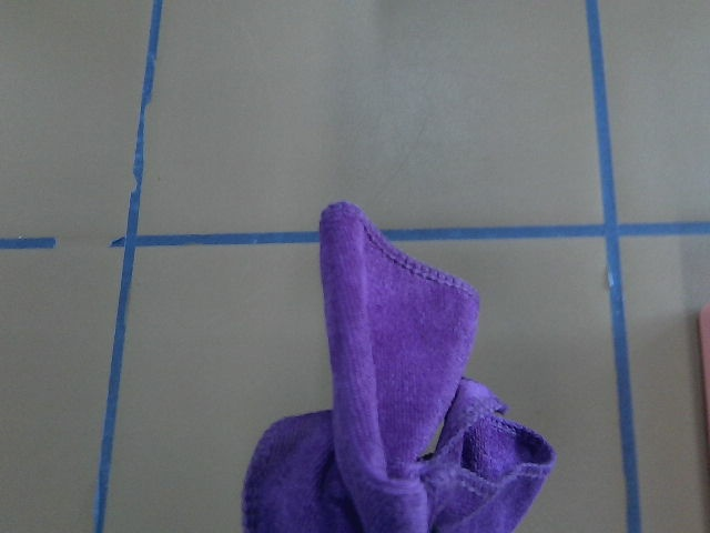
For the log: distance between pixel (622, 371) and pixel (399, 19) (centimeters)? 34.6 centimeters
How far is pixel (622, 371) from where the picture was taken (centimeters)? 37.9 centimeters
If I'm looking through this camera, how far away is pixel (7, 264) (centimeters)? 45.1 centimeters
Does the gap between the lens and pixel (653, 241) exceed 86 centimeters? No
